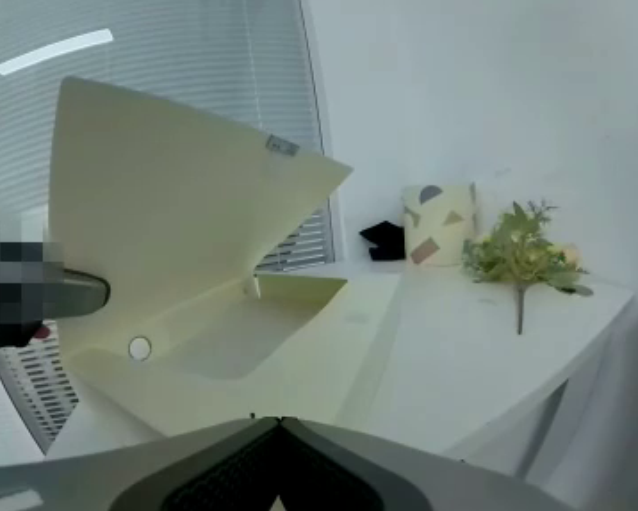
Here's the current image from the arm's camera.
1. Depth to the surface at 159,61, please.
Relative to the camera, the surface at 159,61 sits at a depth of 55.3 centimetres.
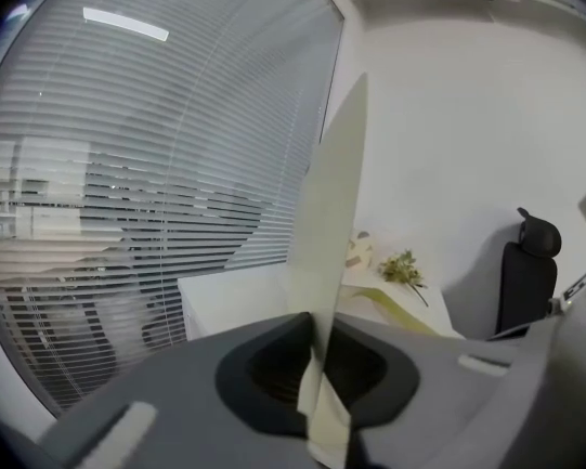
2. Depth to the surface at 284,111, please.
Relative to the camera, the surface at 284,111 sits at a depth of 52.6 centimetres.
